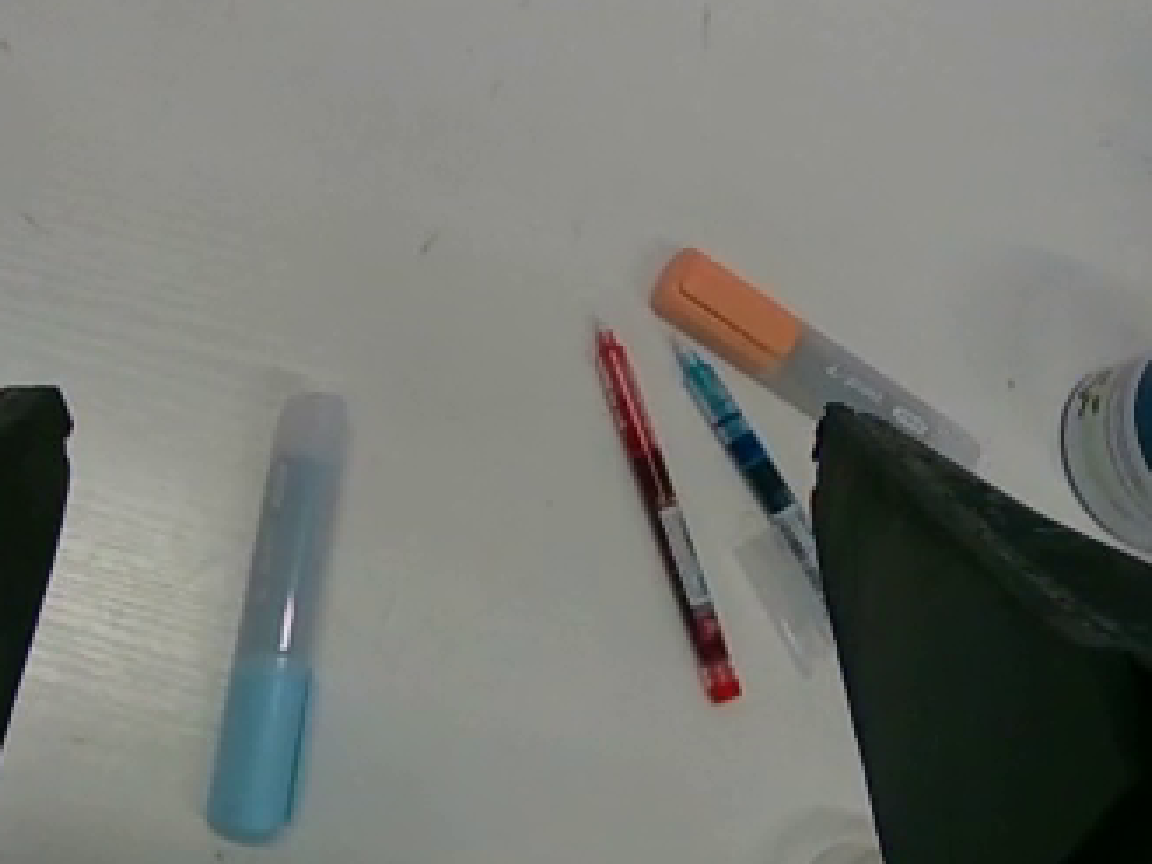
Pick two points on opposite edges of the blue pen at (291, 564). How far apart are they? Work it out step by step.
Actual span: about 12.2 cm
Endpoints: (246, 842), (320, 394)
Span in pixels = sqrt((320 - 246)^2 + (842 - 394)^2) = 454 px
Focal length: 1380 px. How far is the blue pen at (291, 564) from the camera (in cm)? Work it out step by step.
Distance from the camera = focal length * actual span / span in pixels = 1380 * 12.2 / 454 = 37.1 cm
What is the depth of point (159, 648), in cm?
36.9
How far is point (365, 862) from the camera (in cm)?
36.6
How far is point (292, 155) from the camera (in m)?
0.424
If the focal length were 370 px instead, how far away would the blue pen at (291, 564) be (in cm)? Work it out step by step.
Distance from the camera = focal length * actual span / span in pixels = 370 * 12.2 / 454 = 9.9 cm
